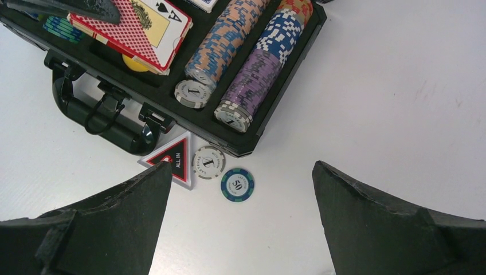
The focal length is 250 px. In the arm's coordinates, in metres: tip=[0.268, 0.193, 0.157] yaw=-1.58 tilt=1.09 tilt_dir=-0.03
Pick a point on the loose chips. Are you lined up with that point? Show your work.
Loose chips: pixel (237, 184)
Where the gripper would land if lowered vertically: (236, 175)
Error right in the picture ~ 0.001 m
Error up in the picture ~ -0.011 m
Picture right, in the arm's axes = (cos(yaw), sin(yaw)) = (cos(-1.58), sin(-1.58)) = (-0.009, -1.000)
Picture up, in the arm's axes = (-sin(yaw), cos(yaw)) = (1.000, -0.009)
Move = error right * picture right + error up * picture up = 0.001 * (-0.009, -1.000) + (-0.011) * (1.000, -0.009) = (-0.011, -0.001) m
Goal = tip + move = (0.268, 0.193) + (-0.011, -0.001) = (0.257, 0.192) m
Length of the move = sqrt((-0.011)**2 + (-0.001)**2) = 0.011 m
Lined up (within 0.02 m)? 0.011 < 0.02, so yes
